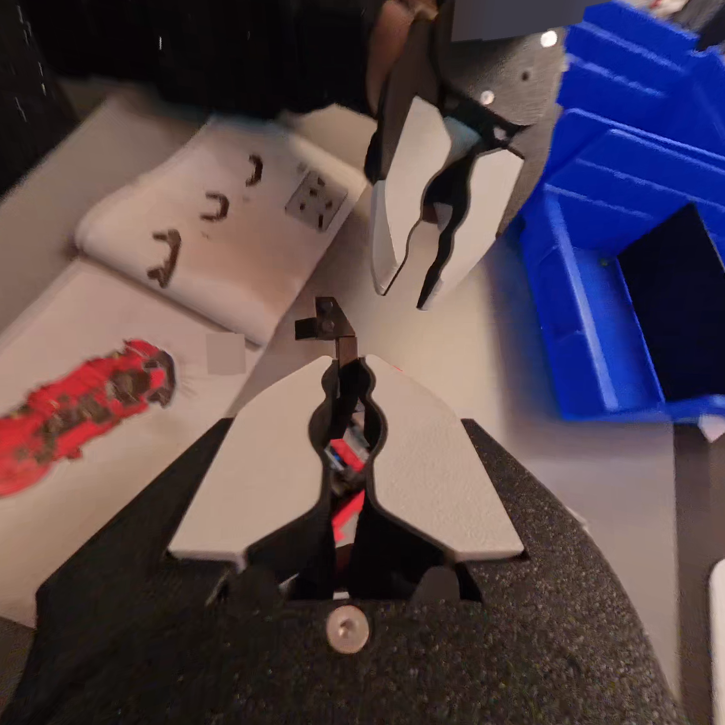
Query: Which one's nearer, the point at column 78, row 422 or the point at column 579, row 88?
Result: The point at column 78, row 422.
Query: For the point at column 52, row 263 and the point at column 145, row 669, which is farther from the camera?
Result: The point at column 52, row 263.
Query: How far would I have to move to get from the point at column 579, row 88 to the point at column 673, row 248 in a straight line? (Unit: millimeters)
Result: About 242 millimetres.
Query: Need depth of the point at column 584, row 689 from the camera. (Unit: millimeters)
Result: About 43 millimetres.
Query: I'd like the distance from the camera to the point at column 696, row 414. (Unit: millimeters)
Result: About 258 millimetres.
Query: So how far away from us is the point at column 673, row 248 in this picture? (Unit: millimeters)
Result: About 350 millimetres.
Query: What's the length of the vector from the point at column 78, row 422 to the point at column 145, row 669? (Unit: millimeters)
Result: About 201 millimetres.
